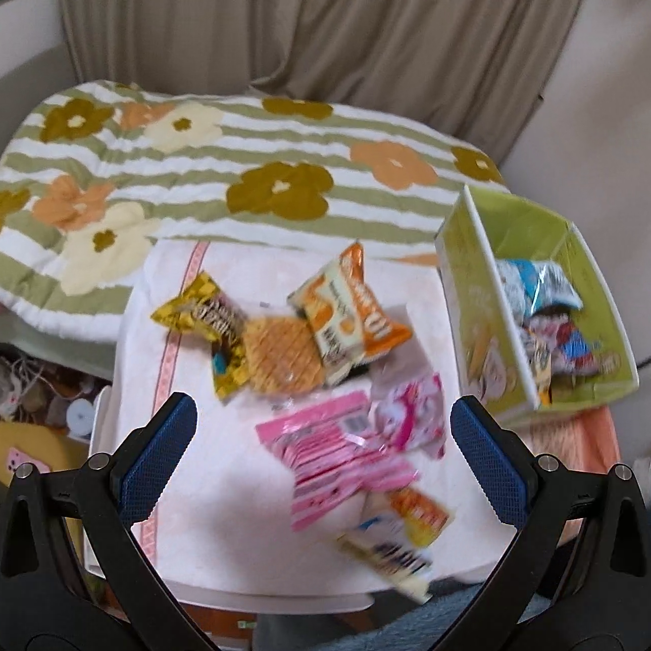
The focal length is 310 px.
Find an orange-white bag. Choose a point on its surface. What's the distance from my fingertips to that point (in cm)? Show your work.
Where the fingertips would meet: at (322, 391), depth: about 13.1 cm
Orange-white bag: at (351, 327), depth: about 28.9 cm
Ahead = object depth - fingertip depth = 28.9 - 13.1 = 15.8 cm
Right of the fingertips: about 2.6 cm
Down from the fingertips: about -2.0 cm
Total distance = sqrt(ahead^2 + right^2 + down^2) = sqrt(15.8^2 + 2.6^2 + (-2.0)^2) = 16.1 cm
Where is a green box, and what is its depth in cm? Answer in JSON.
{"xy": [491, 379], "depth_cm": 28.6}
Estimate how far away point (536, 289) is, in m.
0.39
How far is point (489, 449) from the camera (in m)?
0.07
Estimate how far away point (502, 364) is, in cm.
26.8
